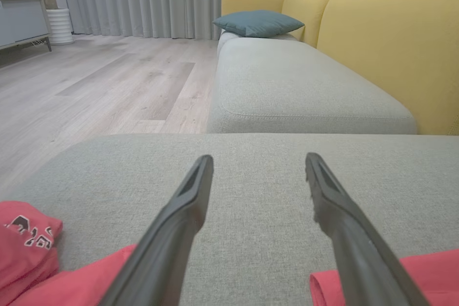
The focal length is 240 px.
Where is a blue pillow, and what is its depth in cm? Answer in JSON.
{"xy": [261, 23], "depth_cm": 153.4}
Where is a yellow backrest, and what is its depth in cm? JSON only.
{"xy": [458, 44], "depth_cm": 56.7}
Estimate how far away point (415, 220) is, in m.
0.249
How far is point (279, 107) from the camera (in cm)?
59.3
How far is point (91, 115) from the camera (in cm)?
120.7
